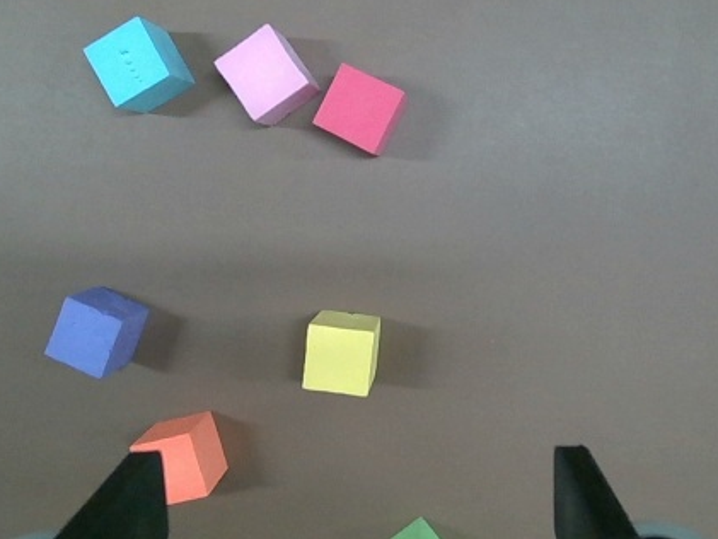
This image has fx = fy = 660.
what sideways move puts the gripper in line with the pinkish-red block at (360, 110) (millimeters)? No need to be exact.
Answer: 23 millimetres left
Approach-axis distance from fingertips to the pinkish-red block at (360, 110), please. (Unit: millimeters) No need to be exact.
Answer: 419 millimetres
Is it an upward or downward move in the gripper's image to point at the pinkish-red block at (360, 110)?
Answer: up
